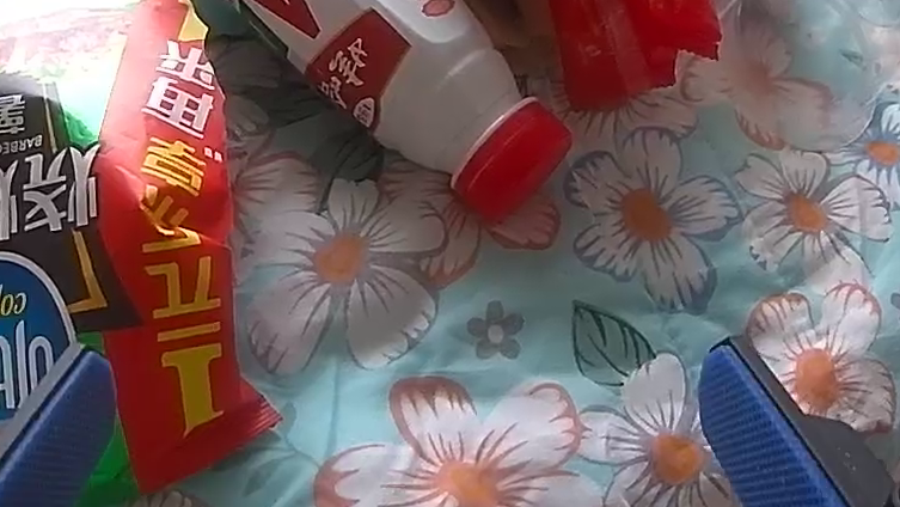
Judging from the image, the red cap seen at (527, 140) is about 40 mm long.
To grasp the red cap seen at (527, 140), the gripper must open about 25 mm.
From the lens, the red cap seen at (527, 140) is about 228 mm away.
